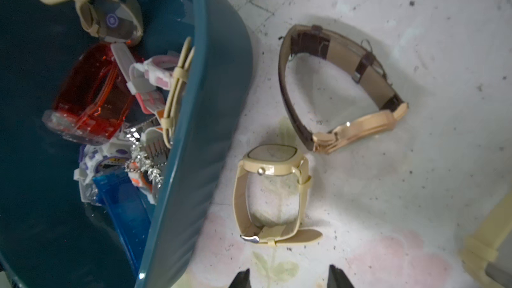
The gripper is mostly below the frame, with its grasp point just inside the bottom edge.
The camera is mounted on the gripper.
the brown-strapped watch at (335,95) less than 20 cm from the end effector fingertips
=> yes
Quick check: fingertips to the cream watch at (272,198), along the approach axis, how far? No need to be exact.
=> about 3 in
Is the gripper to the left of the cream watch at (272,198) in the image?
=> no
